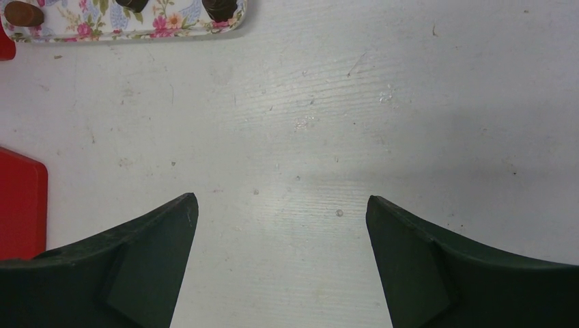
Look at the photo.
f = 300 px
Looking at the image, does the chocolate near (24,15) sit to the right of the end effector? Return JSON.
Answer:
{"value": false}
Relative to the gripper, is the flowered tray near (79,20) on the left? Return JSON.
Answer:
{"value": true}
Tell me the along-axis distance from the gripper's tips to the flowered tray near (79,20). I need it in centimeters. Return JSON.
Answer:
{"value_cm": 22.8}
